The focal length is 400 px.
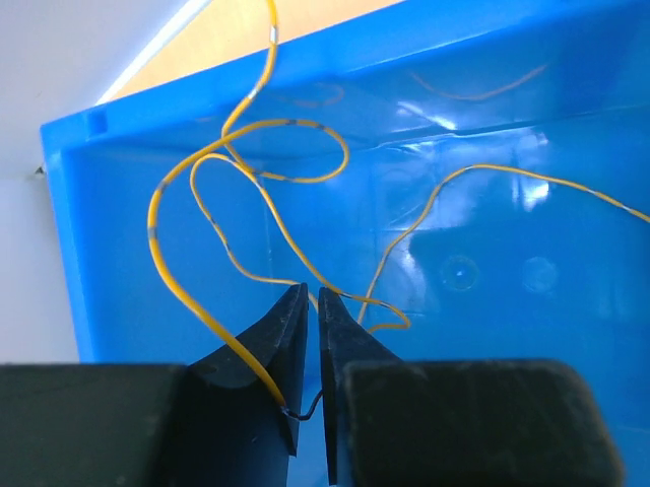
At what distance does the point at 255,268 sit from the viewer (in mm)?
232

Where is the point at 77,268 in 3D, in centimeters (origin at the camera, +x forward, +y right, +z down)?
(15.4, -9.8, 0.7)

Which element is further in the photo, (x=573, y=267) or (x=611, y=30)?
(x=573, y=267)

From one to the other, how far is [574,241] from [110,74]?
1.058ft

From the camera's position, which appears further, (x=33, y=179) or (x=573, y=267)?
(x=33, y=179)

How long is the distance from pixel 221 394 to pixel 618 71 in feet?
0.438

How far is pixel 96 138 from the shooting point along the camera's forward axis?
5.77 inches

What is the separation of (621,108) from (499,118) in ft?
0.140

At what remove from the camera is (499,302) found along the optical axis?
0.583 feet

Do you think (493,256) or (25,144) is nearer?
(493,256)

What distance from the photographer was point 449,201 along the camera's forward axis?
182mm

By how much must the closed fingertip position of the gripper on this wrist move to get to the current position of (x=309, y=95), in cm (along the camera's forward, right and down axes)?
(-2.9, 0.0, -6.3)

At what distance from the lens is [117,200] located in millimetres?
165

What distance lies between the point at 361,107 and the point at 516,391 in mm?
118

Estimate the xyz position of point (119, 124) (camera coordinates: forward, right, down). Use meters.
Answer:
(0.143, -0.076, -0.046)

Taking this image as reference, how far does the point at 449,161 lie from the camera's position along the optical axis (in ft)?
0.589

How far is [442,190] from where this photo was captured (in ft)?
0.601

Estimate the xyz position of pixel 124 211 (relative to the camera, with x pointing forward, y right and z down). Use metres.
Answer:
(0.167, -0.086, -0.016)

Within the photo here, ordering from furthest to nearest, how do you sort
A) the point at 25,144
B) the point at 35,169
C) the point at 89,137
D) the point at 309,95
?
1. the point at 35,169
2. the point at 25,144
3. the point at 89,137
4. the point at 309,95

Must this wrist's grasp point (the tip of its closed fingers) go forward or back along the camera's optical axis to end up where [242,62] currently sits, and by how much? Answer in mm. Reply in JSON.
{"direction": "back", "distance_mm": 30}

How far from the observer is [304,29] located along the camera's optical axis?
21.0 centimetres

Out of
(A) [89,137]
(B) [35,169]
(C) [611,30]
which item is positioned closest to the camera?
(C) [611,30]

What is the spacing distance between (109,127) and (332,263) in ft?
0.403

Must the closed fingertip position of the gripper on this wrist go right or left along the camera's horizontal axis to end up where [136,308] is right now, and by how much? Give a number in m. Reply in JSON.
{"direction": "left", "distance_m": 0.078}

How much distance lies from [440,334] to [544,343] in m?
0.045

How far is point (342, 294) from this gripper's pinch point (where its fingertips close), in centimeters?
6.3

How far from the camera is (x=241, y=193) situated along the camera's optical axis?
8.75 inches
